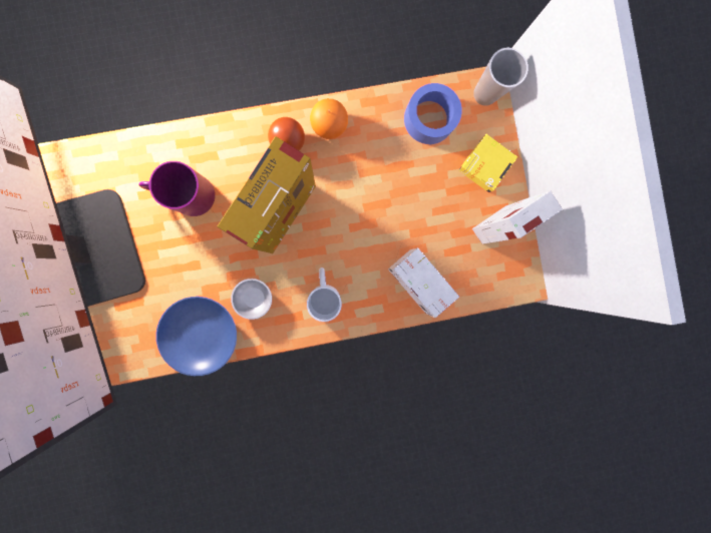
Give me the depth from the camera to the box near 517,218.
Approximately 67.8 cm
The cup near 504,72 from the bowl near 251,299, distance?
Approximately 69.0 cm
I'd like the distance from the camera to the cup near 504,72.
Approximately 80.3 cm
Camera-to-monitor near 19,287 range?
Approximately 58.1 cm
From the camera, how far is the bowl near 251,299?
Approximately 81.9 cm
